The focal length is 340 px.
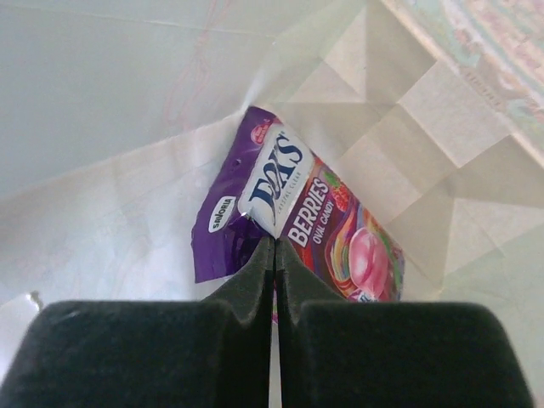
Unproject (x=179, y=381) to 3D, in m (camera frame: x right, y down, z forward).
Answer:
(-0.009, 0.016, 0.030)

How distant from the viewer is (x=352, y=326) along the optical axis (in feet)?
0.11

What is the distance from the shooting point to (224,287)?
0.294 ft

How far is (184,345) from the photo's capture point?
3.2 cm

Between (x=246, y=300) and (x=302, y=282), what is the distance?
0.02m

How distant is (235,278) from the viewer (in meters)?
0.10

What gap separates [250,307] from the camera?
7.4cm

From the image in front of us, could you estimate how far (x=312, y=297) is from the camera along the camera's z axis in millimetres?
82

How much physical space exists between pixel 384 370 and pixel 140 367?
0.89 inches

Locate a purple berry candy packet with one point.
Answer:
(289, 213)

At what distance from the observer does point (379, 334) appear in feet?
0.11

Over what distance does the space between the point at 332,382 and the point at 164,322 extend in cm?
1.7

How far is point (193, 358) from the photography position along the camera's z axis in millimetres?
31

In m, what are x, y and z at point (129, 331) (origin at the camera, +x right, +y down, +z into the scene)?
(-0.015, 0.012, 0.033)
